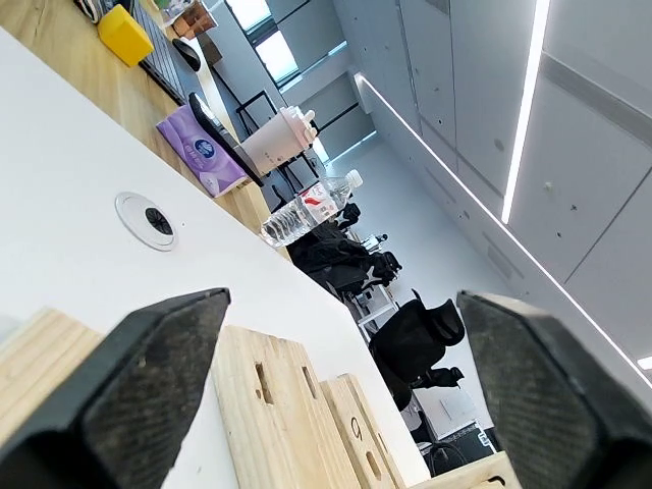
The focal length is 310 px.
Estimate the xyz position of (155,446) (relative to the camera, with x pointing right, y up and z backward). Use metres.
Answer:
(-0.036, -0.036, -0.062)

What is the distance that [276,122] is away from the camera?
61.2 cm

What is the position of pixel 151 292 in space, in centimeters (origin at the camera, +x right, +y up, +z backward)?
(-14.2, -1.8, -23.8)

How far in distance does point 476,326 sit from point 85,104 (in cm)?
39.0

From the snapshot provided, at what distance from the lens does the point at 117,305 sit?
206 millimetres

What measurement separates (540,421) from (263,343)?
0.25m

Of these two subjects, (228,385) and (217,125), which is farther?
(217,125)

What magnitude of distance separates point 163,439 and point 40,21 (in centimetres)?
48.9

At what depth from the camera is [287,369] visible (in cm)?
30.7

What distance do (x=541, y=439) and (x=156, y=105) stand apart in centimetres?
62.0

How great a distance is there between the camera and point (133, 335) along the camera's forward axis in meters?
0.06

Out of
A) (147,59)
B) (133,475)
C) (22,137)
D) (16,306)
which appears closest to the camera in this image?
(133,475)

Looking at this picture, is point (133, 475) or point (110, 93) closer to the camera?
point (133, 475)

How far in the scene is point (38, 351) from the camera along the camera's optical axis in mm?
134

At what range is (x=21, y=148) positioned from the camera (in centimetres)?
20.1

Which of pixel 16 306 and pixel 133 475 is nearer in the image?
pixel 133 475

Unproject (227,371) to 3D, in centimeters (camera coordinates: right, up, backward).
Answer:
(-8.5, -8.0, -24.1)

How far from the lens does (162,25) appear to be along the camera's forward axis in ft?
2.66

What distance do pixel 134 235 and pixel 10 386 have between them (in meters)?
0.16

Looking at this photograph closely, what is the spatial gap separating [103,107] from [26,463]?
0.44m

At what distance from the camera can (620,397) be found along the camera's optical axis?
5.6cm

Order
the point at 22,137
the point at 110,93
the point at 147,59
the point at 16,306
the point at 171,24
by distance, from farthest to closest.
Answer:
the point at 171,24 > the point at 147,59 > the point at 110,93 > the point at 22,137 > the point at 16,306

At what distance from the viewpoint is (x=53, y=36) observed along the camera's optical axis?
332 mm
